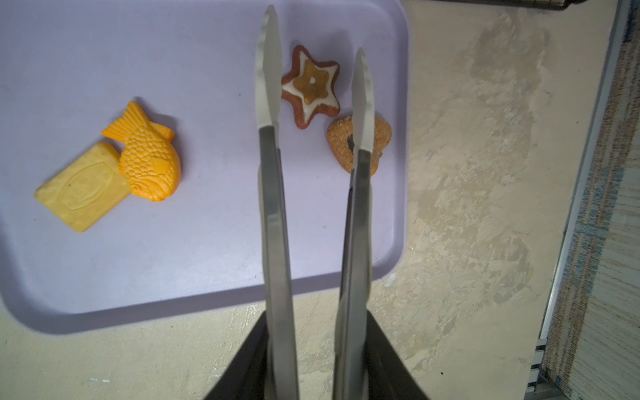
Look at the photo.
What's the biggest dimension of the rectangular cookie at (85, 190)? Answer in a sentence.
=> It's about 0.053 meters long.
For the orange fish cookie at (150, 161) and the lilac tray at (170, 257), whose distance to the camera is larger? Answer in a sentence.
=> The lilac tray lies farther out.
